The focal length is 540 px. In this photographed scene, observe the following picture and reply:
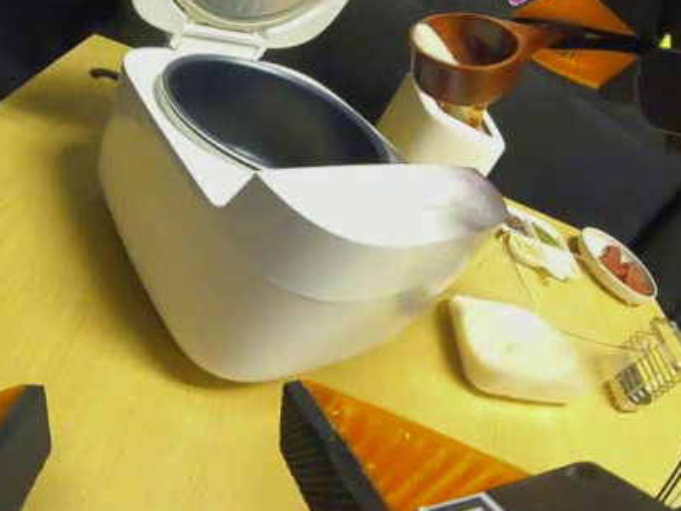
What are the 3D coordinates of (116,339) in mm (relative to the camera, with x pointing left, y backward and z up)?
(154, -354, -73)

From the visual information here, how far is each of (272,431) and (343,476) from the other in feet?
0.893

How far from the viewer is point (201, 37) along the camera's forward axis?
430 mm

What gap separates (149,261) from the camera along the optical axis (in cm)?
35.7

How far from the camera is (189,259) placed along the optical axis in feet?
1.039

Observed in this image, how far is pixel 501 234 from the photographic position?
80.8 centimetres

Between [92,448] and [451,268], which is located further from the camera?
[451,268]

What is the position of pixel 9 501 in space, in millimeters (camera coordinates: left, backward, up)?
(71, -100, -74)

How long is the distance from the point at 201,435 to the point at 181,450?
0.068ft

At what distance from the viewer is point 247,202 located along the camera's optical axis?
26.9cm

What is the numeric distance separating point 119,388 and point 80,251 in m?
0.143

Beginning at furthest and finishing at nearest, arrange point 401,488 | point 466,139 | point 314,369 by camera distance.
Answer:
point 466,139 → point 314,369 → point 401,488

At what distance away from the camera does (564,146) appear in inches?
39.52

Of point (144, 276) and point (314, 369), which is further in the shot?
point (314, 369)

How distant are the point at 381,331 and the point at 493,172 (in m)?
0.717

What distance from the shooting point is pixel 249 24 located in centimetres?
45.2

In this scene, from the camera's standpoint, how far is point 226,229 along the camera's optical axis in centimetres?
28.5

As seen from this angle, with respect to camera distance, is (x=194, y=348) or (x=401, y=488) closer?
(x=401, y=488)

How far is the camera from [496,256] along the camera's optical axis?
29.94 inches

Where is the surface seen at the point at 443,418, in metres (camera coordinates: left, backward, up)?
(-0.103, -0.467, -0.169)

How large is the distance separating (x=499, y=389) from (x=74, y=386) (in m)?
0.395

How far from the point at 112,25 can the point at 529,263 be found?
76.9 centimetres

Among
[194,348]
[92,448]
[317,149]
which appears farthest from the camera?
[317,149]
